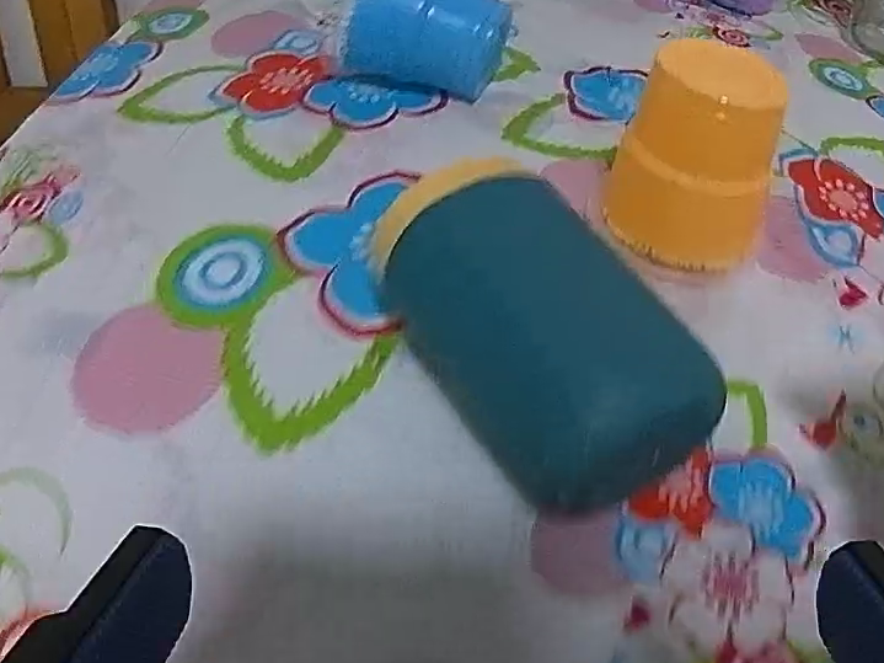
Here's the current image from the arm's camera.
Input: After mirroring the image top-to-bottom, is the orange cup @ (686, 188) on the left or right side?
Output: right
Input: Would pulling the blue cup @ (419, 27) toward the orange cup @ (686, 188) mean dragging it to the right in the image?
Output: yes
